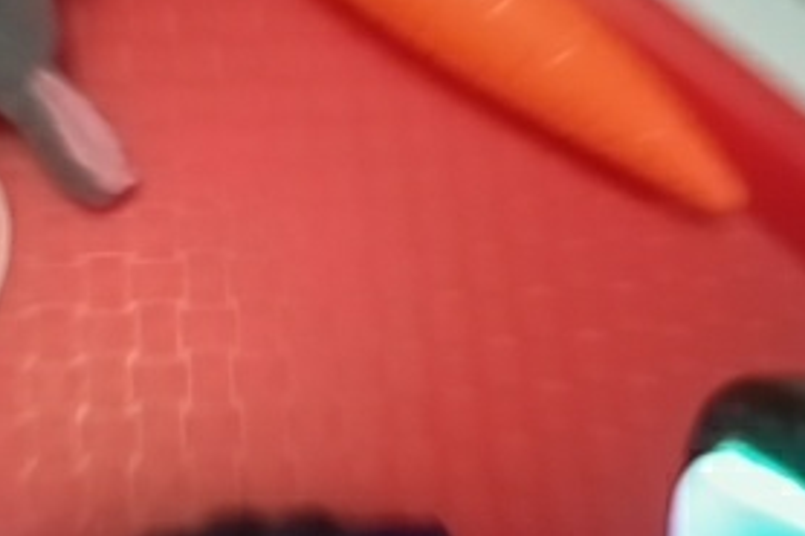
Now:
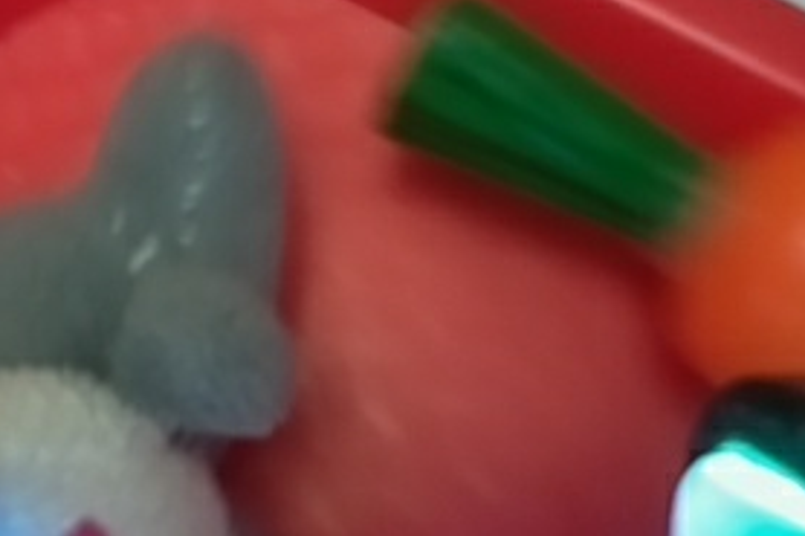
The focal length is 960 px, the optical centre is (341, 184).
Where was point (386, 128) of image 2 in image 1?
out of view
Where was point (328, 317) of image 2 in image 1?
out of view
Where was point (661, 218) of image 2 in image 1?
out of view
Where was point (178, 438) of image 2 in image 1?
out of view
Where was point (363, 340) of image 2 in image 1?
out of view
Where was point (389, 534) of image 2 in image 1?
[129, 37]
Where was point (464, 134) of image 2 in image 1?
out of view
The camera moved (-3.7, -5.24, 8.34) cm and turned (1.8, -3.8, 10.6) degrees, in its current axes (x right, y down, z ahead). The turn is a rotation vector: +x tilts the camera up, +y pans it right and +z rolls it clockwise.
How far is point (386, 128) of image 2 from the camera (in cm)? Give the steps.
In image 1: out of view, so can't triangulate
Depth by eye ≈ 9.2 cm
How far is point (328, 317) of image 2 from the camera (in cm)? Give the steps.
In image 1: out of view, so can't triangulate
Depth by eye ≈ 10.9 cm
